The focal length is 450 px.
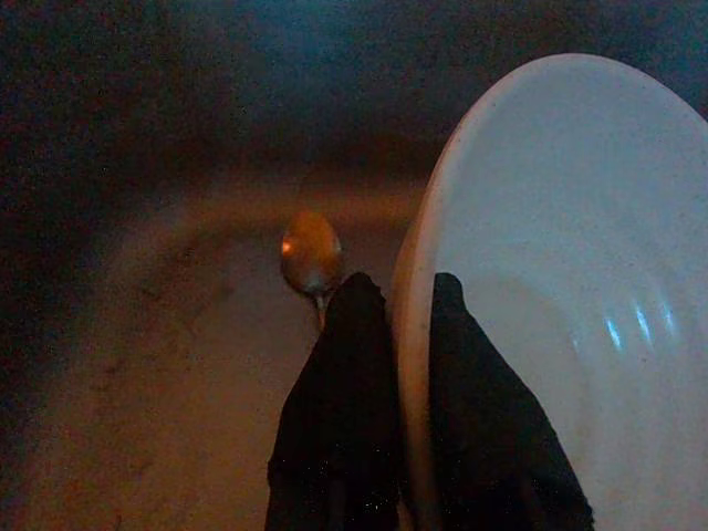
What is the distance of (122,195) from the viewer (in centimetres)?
25.3

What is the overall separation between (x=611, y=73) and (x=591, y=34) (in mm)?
173

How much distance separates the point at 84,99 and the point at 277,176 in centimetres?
11.6

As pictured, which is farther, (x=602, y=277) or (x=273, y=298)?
(x=273, y=298)

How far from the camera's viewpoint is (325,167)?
30.0 centimetres

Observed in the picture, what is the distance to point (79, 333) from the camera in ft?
0.754

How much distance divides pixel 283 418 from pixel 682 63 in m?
0.311

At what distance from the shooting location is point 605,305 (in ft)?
0.527

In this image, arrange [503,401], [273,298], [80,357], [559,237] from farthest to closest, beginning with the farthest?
[273,298] > [80,357] > [559,237] > [503,401]

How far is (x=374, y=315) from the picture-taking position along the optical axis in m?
0.076

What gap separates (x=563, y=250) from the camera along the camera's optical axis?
0.505ft

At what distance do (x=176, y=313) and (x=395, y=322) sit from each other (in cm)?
22.2

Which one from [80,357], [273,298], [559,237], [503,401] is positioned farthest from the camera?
[273,298]

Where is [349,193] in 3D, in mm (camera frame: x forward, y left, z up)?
(312, 4, 52)

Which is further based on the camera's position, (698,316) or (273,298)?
(273,298)

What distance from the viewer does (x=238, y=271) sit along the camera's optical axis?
28.7 cm

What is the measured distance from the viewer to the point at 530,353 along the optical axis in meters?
0.147

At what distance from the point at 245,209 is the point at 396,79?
127mm

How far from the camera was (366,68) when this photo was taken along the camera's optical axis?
0.842ft

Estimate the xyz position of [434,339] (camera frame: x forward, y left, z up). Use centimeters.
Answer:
(7.0, -1.3, -1.1)

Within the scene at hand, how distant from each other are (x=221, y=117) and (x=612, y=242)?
21.4cm

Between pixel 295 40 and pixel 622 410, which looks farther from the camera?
pixel 295 40

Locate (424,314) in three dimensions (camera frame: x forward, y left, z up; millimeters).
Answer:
(70, -11, -7)
